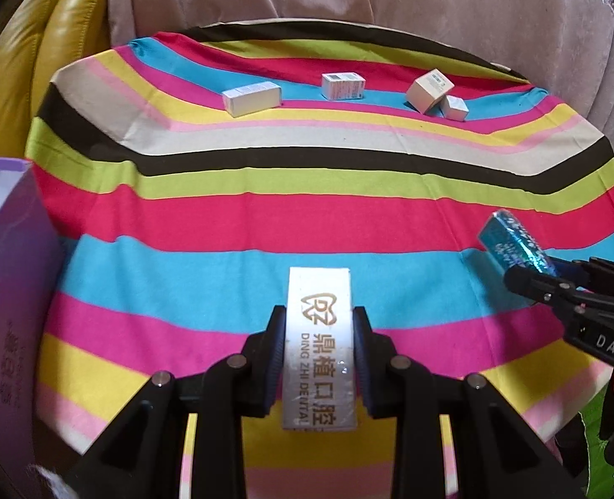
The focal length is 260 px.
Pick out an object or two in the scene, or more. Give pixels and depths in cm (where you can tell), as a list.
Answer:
- purple container (7, 279)
- long silver box (320, 341): 10.2 cm
- grey-pink fabric backdrop (441, 19)
- striped cloth (275, 211): 22.0 cm
- yellow leather cushion (31, 60)

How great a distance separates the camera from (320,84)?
41.9 cm

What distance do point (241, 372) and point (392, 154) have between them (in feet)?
0.962

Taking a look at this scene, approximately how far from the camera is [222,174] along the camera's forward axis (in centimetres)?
25.4

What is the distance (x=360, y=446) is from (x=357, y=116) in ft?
1.325

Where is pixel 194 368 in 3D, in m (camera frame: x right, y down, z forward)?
(-0.071, 0.074, 0.137)

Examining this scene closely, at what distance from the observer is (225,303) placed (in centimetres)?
16.7

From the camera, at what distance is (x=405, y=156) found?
0.950 ft

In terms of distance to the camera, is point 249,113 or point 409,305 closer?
point 409,305

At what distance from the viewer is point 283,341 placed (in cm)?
10.1

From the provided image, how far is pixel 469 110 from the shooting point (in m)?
0.404

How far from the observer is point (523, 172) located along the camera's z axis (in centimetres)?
30.5

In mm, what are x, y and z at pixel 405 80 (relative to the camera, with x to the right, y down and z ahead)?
(195, -343, 414)

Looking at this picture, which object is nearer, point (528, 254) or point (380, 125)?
point (528, 254)

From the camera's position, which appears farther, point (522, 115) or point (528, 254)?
point (522, 115)

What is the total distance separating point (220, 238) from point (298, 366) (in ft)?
0.446

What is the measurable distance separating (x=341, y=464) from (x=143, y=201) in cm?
27.9

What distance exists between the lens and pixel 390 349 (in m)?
0.083
